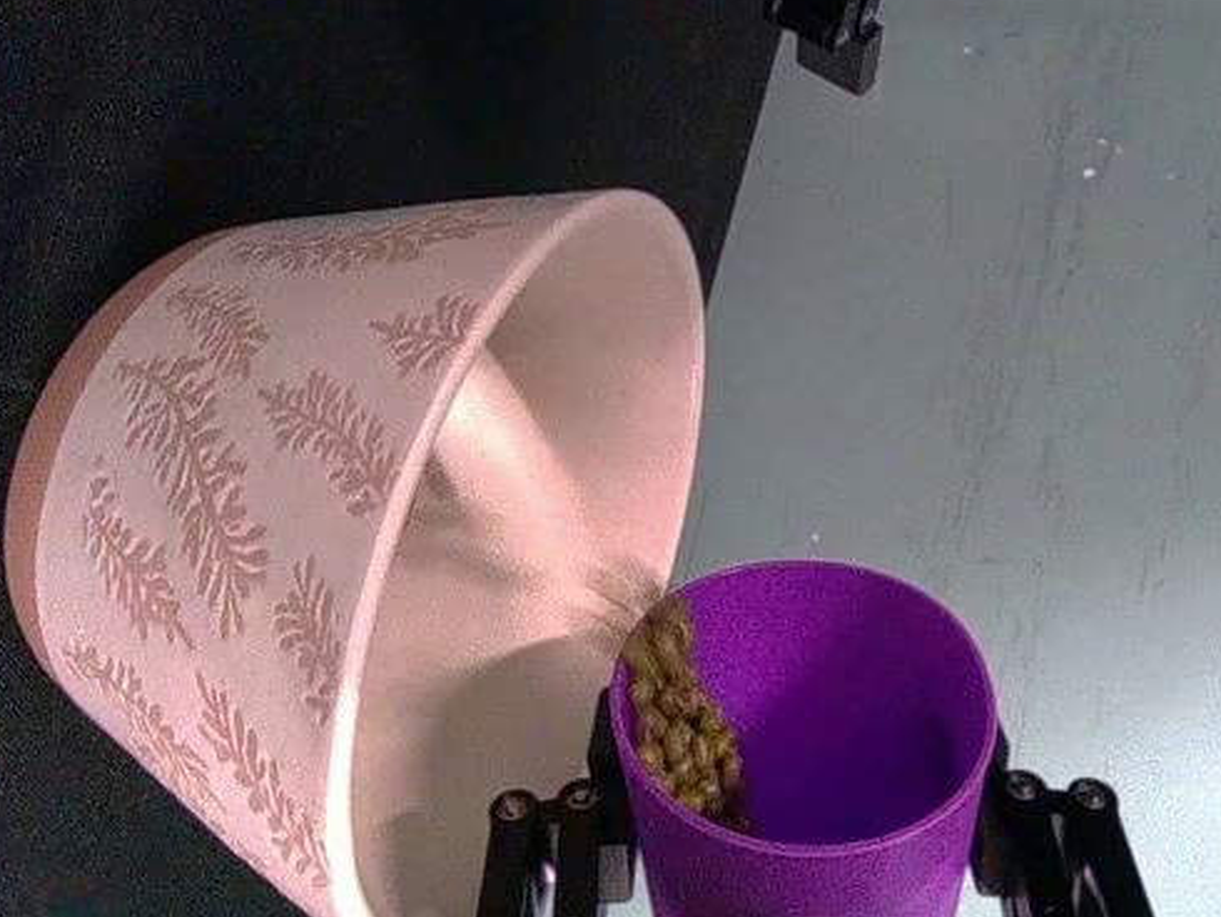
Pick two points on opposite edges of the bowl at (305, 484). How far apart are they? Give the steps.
Real size ≈ 10.6 cm
Edge pixels: (173, 794), (564, 195)
Size in the image = sqrt((564 - 173)^2 + (794 - 195)^2) = 715 px
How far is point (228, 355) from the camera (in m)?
0.141
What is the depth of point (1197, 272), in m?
0.733
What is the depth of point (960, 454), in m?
0.742
